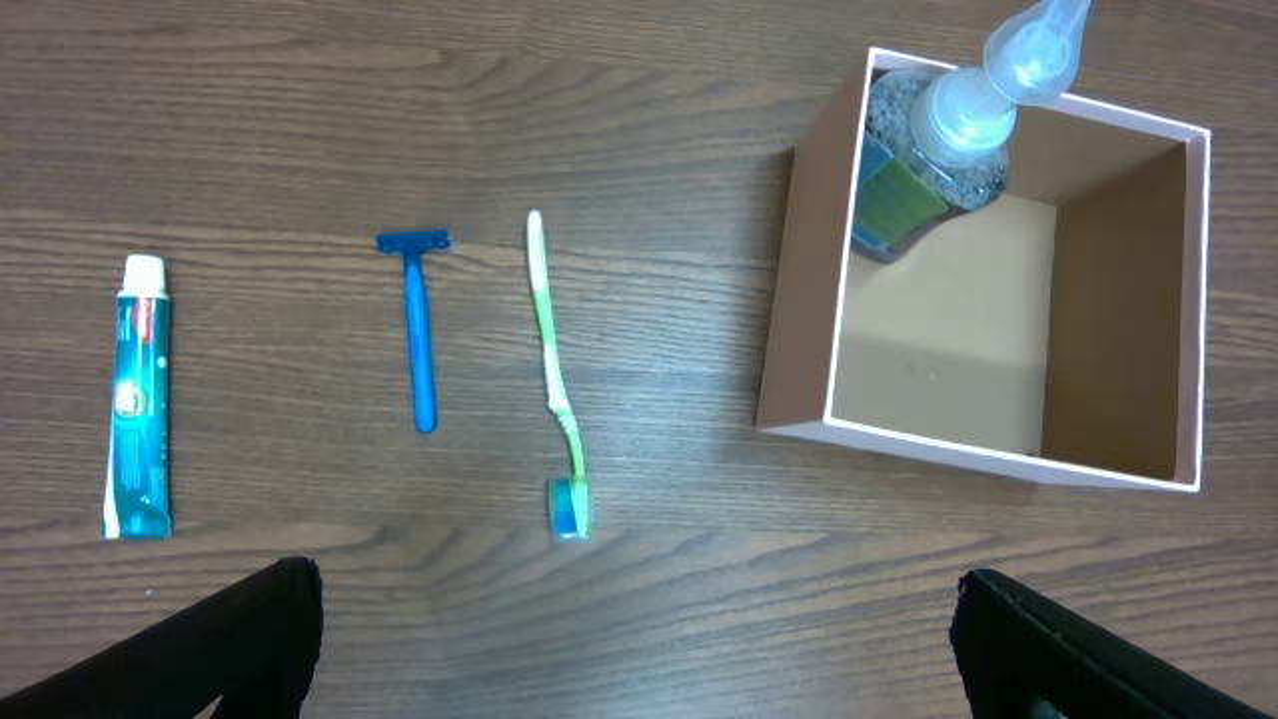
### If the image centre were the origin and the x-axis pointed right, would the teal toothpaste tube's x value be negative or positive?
negative

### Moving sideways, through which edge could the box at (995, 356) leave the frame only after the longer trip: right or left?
left

